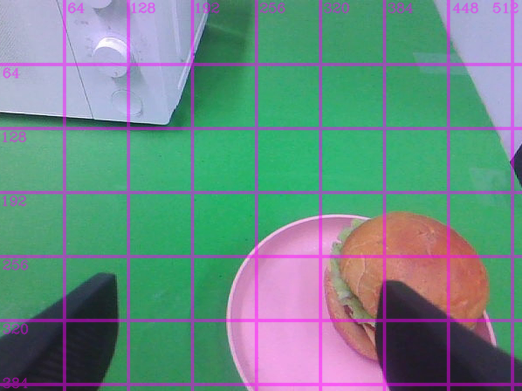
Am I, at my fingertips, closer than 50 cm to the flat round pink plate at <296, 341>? yes
